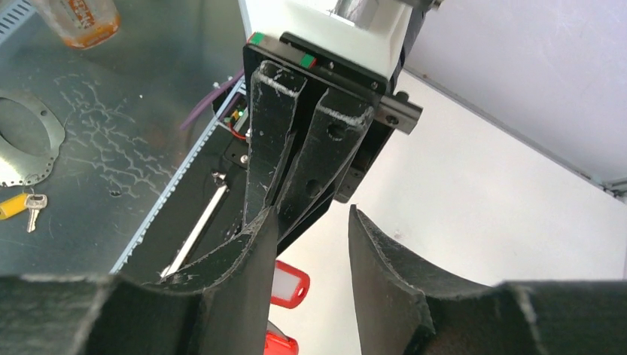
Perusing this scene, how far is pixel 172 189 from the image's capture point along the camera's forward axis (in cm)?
50.6

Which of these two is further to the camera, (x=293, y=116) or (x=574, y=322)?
(x=293, y=116)

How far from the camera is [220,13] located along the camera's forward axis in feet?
1.992

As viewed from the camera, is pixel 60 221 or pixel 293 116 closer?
pixel 293 116

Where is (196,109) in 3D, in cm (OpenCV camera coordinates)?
(-19.3, -11.2, 53.9)

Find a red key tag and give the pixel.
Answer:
(290, 284)

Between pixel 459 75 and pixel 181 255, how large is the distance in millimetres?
645

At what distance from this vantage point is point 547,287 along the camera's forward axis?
0.110 feet

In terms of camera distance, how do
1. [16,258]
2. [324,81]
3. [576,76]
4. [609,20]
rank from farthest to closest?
[576,76] → [609,20] → [16,258] → [324,81]

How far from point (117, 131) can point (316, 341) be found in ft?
1.486

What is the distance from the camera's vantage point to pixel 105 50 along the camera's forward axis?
538 millimetres

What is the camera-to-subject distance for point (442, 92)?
701 mm

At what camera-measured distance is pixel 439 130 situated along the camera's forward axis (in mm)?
655

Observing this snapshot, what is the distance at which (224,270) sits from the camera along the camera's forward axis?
0.080 m

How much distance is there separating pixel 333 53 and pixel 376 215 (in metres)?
0.470

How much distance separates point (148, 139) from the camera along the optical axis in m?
0.517

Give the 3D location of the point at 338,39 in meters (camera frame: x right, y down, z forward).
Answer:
(0.010, -0.054, 0.126)

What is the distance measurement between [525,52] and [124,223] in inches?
28.90

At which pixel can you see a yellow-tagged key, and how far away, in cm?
(16,207), 45.1 cm
